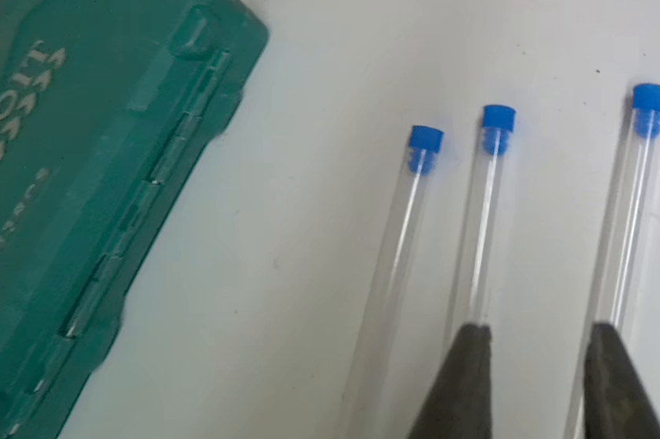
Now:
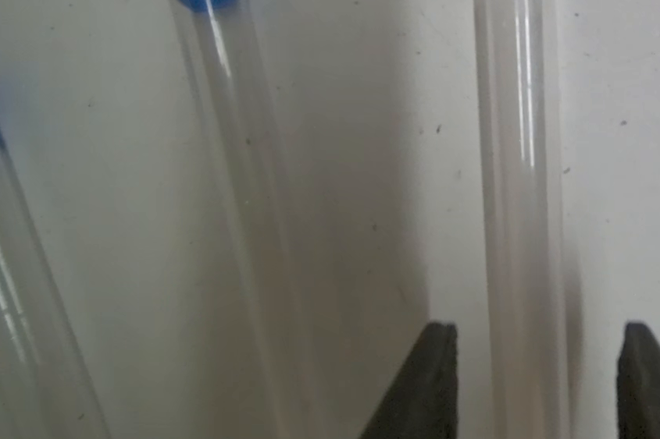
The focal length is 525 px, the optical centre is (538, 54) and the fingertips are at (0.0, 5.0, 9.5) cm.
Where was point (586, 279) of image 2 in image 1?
out of view
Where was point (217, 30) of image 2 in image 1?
[647, 150]
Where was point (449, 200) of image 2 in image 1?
out of view
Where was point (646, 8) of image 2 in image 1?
out of view
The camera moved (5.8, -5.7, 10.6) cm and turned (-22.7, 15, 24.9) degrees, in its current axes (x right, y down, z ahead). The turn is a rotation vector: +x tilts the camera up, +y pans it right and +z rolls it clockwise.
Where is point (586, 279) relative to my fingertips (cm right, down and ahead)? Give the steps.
In image 1: out of view, so can't triangulate
Estimated depth ≈ 12.0 cm
Right of the camera ≈ 1.1 cm
Down from the camera ≈ 4.8 cm
Offset = (right, down, depth) - fingertips = (1.1, 4.8, 12.0) - (0.0, 5.0, 9.5) = (1.1, -0.2, 2.5) cm
Between the fingers? no
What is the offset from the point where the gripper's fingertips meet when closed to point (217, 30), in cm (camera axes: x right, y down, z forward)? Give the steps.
In image 1: (647, 150)
Lens distortion: small
Corrected for the turn = (647, 150) rotated by (22.7, -15, -24.9) degrees = (496, -80)
Parallax in x = 496 - 217 = 279 px
Pixels from centre = 496 - 538 = -42 px
Depth = (focal length * move right - pixels from centre * move ahead) / parallax = (525 * 5.8 - (-42) * 10.6) / 279 = (3045 - (-445.2)) / 279 = 3490.2 / 279 = 12.5 cm
Right of the camera = (x - centre x) * depth / focal length = (217 - 538) * 12.5 / 525 = -7.6 cm
Down from the camera = (y - centre y) * depth / focal length = (30 - 54) * 12.5 / 525 = -0.6 cm
Offset = (right, down, depth) - fingertips = (-7.6, -0.6, 12.5) - (0.0, 5.0, 9.5) = (-7.6, -5.6, 3.0) cm
Between the fingers? no
